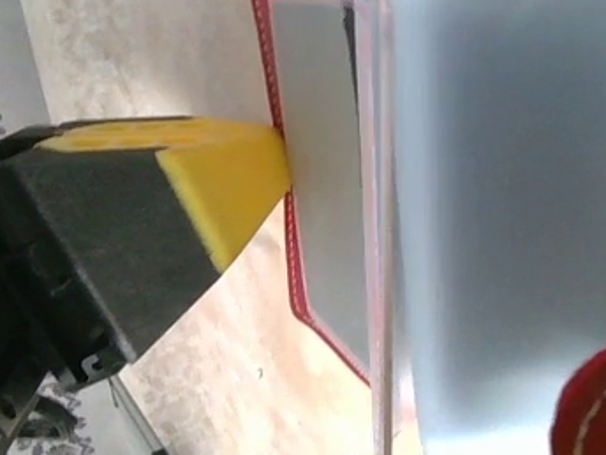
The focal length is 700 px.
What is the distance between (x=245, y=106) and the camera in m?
0.23

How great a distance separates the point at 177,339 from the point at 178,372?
36 millimetres

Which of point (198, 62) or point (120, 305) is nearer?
point (120, 305)

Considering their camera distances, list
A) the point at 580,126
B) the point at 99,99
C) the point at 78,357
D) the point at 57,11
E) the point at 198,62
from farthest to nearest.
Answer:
the point at 57,11 > the point at 99,99 > the point at 198,62 > the point at 78,357 > the point at 580,126

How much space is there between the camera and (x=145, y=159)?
0.17 m

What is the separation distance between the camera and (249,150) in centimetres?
18.7

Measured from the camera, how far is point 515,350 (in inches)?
4.14

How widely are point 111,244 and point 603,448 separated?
0.14 metres

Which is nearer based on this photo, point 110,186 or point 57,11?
point 110,186

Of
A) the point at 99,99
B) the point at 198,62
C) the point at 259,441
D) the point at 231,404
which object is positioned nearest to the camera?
the point at 198,62

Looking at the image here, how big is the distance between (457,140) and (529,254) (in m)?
0.02

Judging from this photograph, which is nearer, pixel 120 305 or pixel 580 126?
pixel 580 126

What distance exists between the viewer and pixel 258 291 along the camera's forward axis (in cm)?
26.8

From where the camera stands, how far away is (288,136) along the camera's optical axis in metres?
0.19

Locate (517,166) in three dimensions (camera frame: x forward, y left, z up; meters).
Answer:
(0.095, -0.030, 0.009)

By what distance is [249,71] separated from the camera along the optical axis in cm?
22.1

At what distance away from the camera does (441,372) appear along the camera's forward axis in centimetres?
10.8

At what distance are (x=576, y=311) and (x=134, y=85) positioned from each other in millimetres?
292

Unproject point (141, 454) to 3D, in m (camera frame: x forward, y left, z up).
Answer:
(0.684, 0.153, -0.218)

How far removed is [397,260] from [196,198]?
3.17 inches

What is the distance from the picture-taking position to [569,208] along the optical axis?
0.09 metres

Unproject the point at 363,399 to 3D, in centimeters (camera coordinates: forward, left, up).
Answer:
(20.7, -1.8, -5.2)
